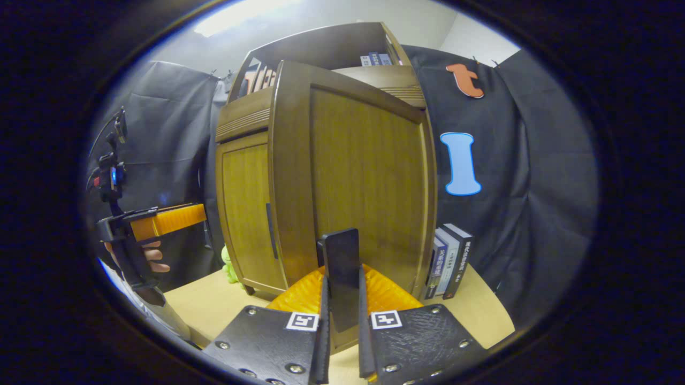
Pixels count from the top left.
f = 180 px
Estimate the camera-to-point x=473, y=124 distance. 54.5 centimetres
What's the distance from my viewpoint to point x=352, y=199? 18.7 centimetres
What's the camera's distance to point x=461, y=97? 55.0 centimetres
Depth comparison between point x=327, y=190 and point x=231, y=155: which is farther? point x=231, y=155
